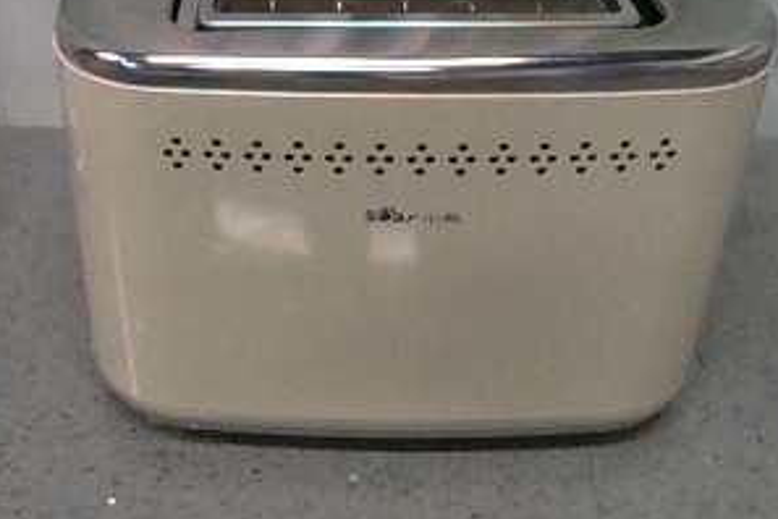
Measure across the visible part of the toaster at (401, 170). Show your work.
Real size ≈ 23.0 cm
Endpoints: (72, 170), (742, 170)
Size in the image = 742 − 72 = 670 px
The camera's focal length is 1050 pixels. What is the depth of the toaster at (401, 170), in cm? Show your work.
Depth = focal length × real size ÷ size in the image = 1050 × 23.0 ÷ 670 = 36.0 cm
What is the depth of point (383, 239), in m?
0.357
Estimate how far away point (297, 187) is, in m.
0.347
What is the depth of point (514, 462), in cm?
41.6
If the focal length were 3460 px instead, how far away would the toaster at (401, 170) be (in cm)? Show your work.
Depth = focal length × real size ÷ size in the image = 3460 × 23.0 ÷ 670 = 118.8 cm
